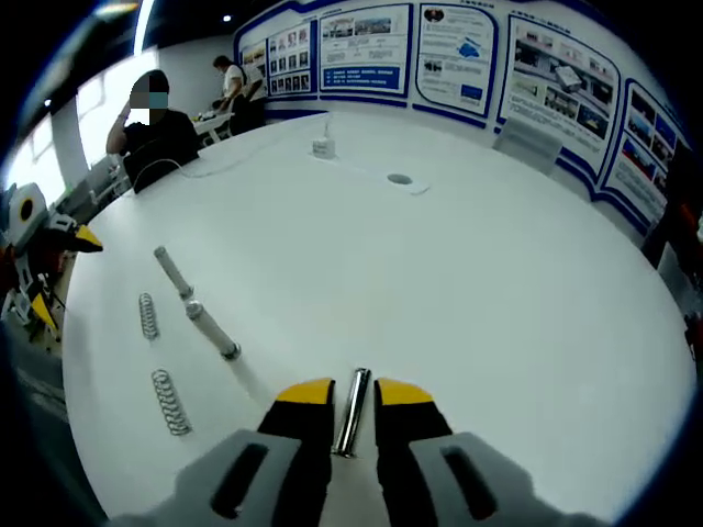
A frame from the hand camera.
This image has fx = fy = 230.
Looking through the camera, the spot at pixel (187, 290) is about 7 in away.
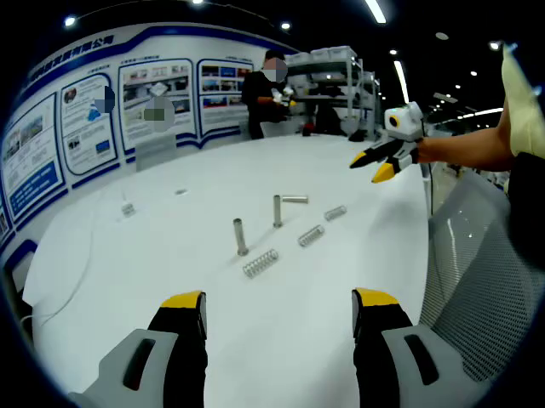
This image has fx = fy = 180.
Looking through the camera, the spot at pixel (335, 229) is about 12 in away.
